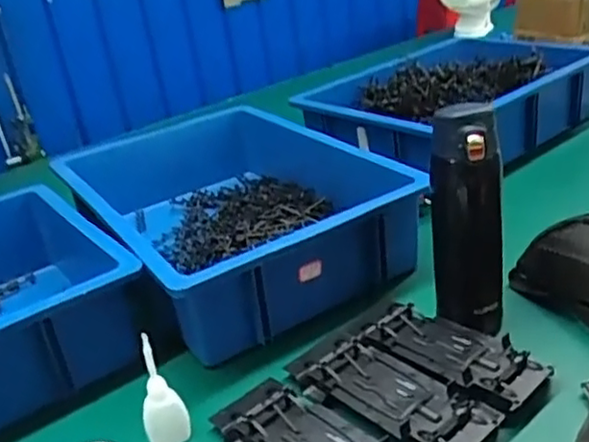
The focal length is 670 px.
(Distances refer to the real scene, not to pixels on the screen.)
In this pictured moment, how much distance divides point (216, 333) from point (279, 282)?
0.249 feet

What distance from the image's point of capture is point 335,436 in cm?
52.4

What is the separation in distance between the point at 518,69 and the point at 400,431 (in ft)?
2.53

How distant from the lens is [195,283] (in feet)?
1.90

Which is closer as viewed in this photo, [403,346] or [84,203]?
[403,346]

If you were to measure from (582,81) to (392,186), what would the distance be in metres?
0.45

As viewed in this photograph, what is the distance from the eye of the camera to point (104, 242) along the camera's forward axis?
2.231ft

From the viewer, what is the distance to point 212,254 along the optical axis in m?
0.78

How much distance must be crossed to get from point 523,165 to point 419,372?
20.33 inches

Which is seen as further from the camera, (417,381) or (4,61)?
(4,61)

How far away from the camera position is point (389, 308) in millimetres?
671

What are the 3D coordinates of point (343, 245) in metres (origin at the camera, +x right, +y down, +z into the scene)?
(0.050, 0.025, 0.675)

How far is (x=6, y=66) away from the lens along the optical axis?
2.29 meters

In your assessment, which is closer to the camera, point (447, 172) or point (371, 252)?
point (447, 172)

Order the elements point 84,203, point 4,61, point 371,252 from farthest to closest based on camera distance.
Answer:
point 4,61
point 84,203
point 371,252

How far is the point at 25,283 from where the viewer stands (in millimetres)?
831

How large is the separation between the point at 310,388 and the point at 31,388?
247mm

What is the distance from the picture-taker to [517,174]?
994mm

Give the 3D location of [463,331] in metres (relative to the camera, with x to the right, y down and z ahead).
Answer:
(0.158, 0.104, 0.617)

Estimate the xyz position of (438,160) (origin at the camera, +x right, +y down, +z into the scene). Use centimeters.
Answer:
(12.5, -5.2, 57.2)

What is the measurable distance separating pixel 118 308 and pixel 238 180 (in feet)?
1.39

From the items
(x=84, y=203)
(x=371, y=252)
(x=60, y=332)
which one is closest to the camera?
(x=60, y=332)

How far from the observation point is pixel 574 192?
104.7cm
